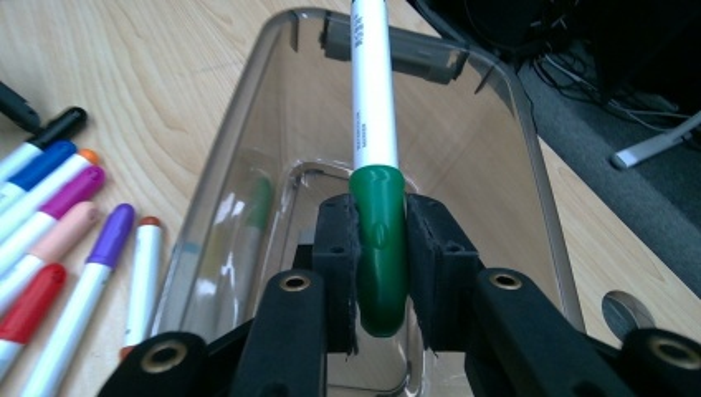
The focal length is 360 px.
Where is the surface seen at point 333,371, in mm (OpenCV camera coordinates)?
(-11, 115, 238)

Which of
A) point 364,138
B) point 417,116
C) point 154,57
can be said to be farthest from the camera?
point 154,57

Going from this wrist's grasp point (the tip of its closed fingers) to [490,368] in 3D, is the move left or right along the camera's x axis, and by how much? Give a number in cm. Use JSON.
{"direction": "right", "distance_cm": 1.7}

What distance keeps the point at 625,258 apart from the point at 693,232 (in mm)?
1342

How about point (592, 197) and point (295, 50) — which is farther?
point (592, 197)

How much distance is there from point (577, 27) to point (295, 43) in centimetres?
192.0

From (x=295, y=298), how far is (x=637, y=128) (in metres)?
1.96

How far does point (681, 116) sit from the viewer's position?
1.56 m

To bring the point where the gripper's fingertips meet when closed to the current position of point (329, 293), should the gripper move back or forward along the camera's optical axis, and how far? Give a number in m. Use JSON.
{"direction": "back", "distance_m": 0.040}

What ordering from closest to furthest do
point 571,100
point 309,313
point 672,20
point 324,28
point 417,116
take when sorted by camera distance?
point 309,313, point 324,28, point 417,116, point 672,20, point 571,100

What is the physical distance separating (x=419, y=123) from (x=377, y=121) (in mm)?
176

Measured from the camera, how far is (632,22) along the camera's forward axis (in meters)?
1.42

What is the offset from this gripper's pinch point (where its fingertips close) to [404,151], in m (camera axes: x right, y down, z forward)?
(0.038, -0.048, 0.200)

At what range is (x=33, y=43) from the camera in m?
0.33

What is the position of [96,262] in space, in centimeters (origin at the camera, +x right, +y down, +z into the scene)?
(-16.3, 4.1, 23.0)

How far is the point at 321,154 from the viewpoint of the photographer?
323mm

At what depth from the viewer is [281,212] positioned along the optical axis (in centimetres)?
29.1

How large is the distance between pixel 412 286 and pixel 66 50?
1.329 ft

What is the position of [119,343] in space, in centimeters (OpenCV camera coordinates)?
(-14.4, 9.0, 22.3)

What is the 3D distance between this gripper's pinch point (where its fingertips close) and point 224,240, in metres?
0.08

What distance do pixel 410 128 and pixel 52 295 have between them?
0.891ft

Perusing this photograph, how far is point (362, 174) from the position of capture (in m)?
0.11

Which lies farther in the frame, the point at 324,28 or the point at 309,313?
the point at 324,28

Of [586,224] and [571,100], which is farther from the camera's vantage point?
[571,100]

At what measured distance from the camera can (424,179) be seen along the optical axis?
316 millimetres

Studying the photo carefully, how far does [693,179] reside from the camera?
1428mm

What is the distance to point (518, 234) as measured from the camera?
0.20 metres
